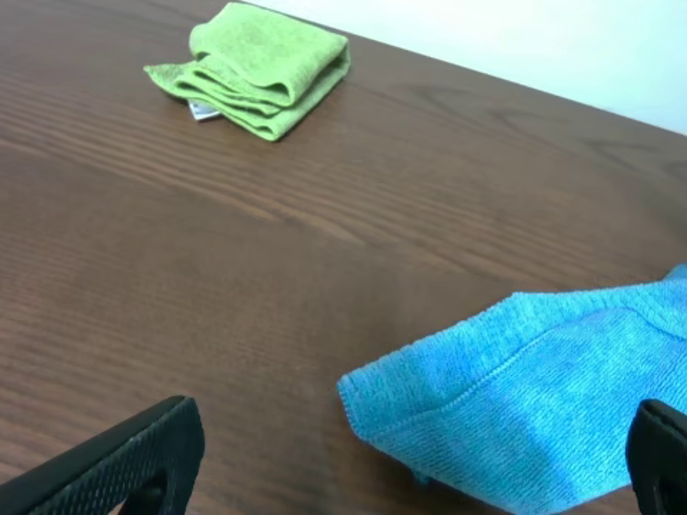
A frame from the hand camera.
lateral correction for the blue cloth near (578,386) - right
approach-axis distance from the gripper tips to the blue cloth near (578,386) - 12 centimeters
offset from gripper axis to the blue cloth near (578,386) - 9 centimeters to the right; 9 centimeters down
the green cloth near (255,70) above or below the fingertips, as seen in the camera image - above
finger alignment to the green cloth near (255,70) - 13 centimeters to the left; 4 centimeters up
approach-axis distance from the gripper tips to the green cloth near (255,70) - 34 centimeters
